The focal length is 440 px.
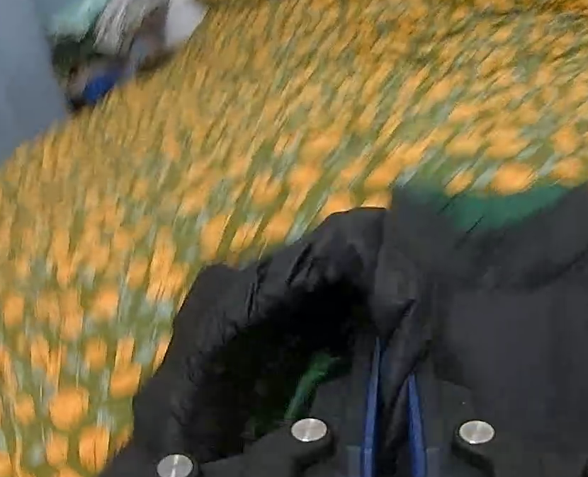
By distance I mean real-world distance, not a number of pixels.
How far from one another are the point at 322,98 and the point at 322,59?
0.260m

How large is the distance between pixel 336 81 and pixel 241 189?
0.440 meters

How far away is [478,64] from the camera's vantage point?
84.3 centimetres

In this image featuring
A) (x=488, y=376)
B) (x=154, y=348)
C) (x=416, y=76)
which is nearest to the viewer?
(x=488, y=376)

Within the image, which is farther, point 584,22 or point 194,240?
point 584,22

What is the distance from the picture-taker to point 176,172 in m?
0.742

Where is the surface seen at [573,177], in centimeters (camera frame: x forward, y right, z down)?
(44.5, 33.0, -7.4)

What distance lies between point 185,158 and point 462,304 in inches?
23.82

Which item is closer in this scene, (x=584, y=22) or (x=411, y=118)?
(x=411, y=118)

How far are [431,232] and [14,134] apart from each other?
1954mm

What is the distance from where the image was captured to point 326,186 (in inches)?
22.62

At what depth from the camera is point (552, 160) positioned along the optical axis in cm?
48.0

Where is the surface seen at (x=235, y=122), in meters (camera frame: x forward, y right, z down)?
(0.873, -0.125, -0.233)

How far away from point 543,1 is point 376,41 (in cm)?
54.4

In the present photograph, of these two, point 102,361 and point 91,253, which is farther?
point 91,253

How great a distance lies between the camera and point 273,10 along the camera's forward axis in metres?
1.435

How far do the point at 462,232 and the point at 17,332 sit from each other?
0.574 metres

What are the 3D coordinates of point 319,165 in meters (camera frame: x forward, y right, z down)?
(0.623, 0.035, -0.103)

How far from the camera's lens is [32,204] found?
33.15 inches

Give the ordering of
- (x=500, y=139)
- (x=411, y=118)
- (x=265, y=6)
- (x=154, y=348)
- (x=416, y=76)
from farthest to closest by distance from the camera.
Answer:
(x=265, y=6) > (x=416, y=76) > (x=411, y=118) > (x=500, y=139) > (x=154, y=348)

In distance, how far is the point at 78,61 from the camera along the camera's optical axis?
186.4 cm

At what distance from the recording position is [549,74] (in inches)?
28.61

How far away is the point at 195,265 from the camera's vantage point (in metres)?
0.521
